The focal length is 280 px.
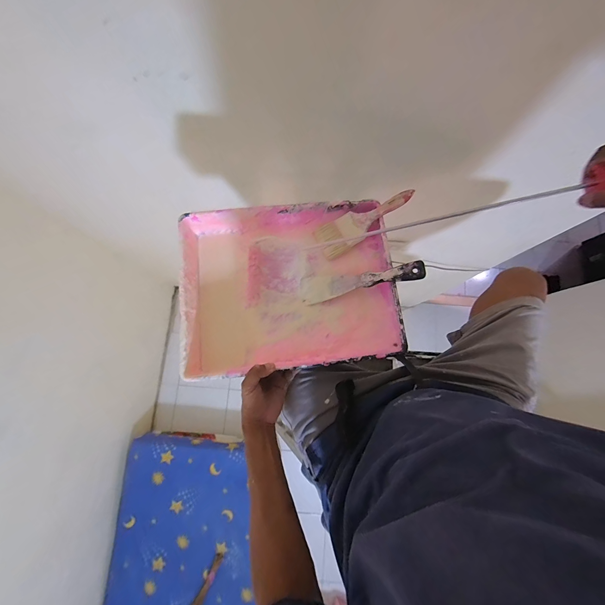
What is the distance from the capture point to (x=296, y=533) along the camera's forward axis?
0.36m

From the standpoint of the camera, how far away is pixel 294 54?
67.2cm

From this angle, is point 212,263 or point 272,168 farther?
point 272,168

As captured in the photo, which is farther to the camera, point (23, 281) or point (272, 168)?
point (23, 281)

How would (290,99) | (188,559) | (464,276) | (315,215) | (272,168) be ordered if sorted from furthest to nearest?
(464,276)
(188,559)
(272,168)
(290,99)
(315,215)

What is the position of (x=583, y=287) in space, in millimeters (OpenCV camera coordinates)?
(1796, -99, 1797)

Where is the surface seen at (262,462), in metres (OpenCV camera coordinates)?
(-0.056, 0.227, 0.398)

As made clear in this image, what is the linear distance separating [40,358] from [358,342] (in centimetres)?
175.9

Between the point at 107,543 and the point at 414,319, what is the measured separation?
2.79m

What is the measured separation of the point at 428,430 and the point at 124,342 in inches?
82.64

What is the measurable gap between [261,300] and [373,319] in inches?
7.84

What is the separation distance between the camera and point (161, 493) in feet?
6.09

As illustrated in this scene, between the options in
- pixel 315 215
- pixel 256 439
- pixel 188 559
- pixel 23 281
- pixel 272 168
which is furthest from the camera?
pixel 188 559

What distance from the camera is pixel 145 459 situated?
6.169 feet

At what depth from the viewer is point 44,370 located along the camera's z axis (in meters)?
1.47

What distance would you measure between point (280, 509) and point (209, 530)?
2003 mm

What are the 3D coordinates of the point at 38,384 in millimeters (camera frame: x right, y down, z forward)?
(-1340, 414, 1425)

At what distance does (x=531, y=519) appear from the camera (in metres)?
0.20

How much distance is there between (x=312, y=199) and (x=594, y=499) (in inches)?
36.06

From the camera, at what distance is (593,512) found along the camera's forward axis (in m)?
0.20

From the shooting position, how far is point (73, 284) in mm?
1632

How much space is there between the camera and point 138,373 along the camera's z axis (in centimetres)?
205.0

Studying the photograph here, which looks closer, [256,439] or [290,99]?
[256,439]
